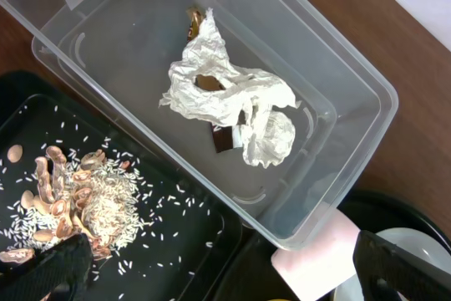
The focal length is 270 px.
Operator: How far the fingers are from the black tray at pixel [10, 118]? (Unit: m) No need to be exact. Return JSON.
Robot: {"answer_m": 0.29}
